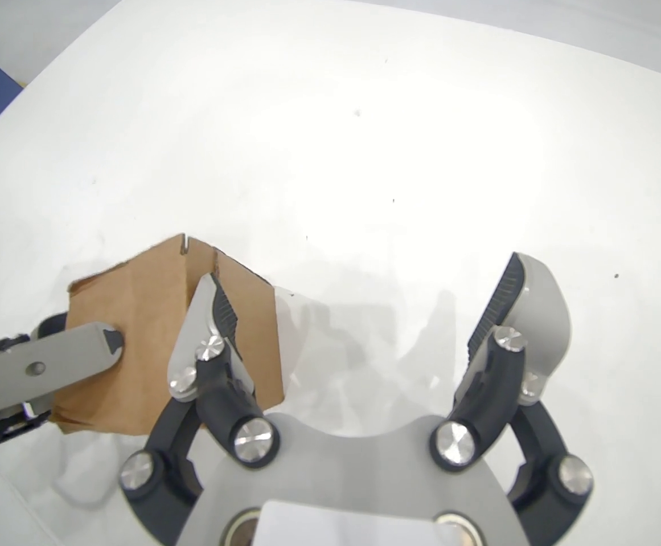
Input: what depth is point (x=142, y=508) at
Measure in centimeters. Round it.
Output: 6 cm.
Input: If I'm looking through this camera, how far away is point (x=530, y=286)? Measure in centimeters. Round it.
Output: Close to 7 cm.
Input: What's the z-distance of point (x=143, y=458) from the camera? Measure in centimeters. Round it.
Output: Estimated at 7 cm.
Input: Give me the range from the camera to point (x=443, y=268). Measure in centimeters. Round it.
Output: Approximately 20 cm.
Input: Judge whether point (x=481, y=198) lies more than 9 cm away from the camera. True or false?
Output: true
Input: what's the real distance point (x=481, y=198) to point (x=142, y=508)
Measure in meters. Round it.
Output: About 0.25 m, straight-line.
